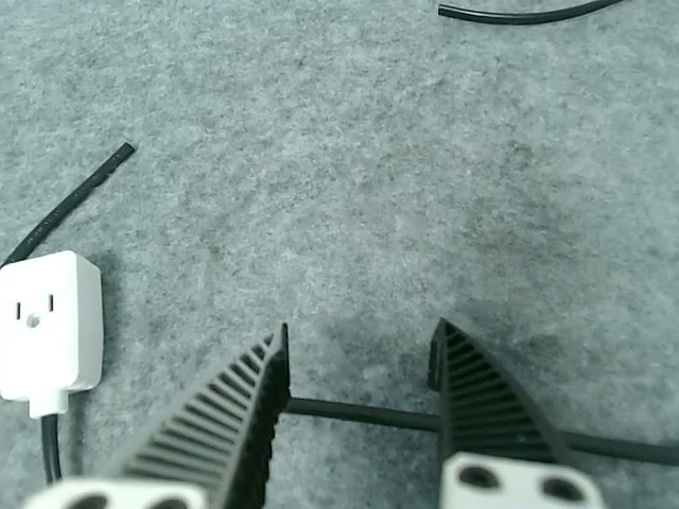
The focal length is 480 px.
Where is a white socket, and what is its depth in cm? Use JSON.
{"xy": [47, 323], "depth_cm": 16.4}
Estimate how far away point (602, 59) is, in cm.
20.8
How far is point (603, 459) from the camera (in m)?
0.147
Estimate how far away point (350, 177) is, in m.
0.196
